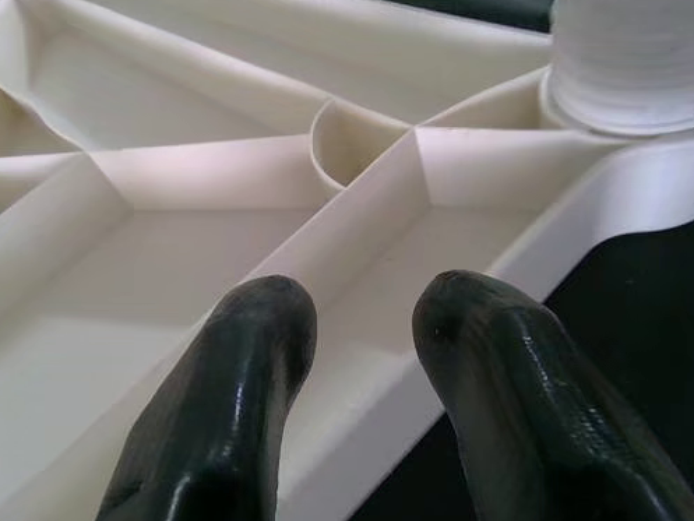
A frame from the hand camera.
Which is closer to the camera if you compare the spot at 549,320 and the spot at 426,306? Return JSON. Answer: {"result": "spot at 549,320"}
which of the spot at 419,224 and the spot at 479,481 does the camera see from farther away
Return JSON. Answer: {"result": "spot at 419,224"}
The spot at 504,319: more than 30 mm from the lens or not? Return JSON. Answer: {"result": true}
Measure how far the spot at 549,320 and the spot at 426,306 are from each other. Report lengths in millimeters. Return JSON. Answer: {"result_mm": 25}
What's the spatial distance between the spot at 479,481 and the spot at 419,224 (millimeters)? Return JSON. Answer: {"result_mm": 99}
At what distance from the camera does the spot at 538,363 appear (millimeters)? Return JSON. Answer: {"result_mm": 66}
